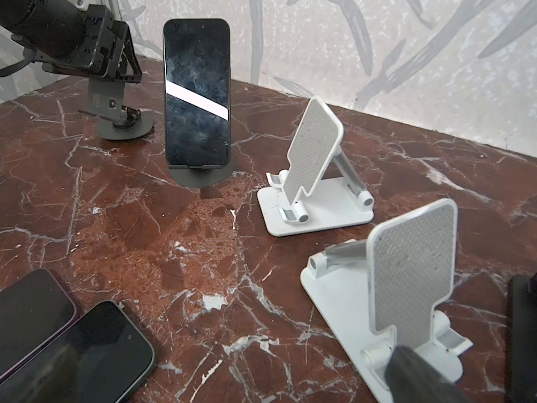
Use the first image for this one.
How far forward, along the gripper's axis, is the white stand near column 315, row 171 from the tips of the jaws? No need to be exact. Approximately 7in
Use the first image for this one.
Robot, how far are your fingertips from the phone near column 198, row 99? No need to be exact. Approximately 11in
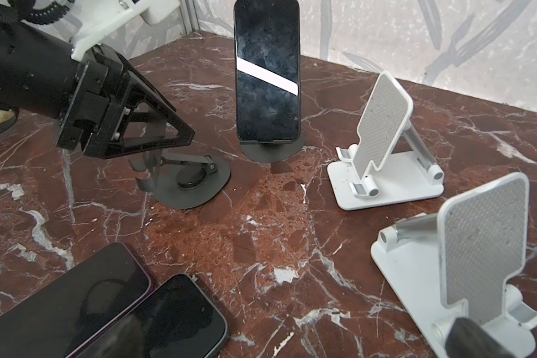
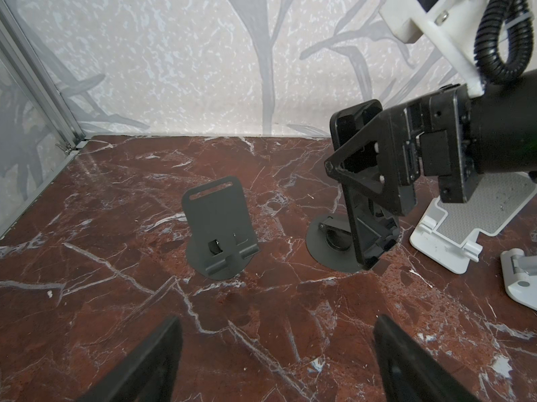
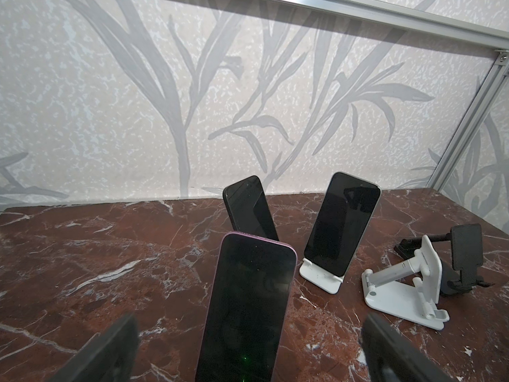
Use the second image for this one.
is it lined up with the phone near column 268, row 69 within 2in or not Yes
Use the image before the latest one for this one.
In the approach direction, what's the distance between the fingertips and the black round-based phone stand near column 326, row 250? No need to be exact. Approximately 6in
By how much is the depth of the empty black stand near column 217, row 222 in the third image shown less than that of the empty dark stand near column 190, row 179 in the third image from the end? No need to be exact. 5in
